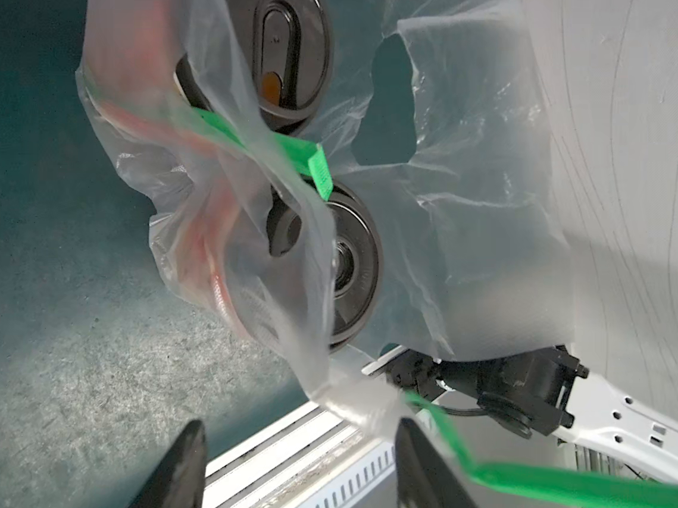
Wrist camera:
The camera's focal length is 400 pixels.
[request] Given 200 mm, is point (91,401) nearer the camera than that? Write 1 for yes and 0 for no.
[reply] 0
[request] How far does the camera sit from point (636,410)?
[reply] Approx. 411 mm.
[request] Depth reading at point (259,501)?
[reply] Approx. 388 mm.
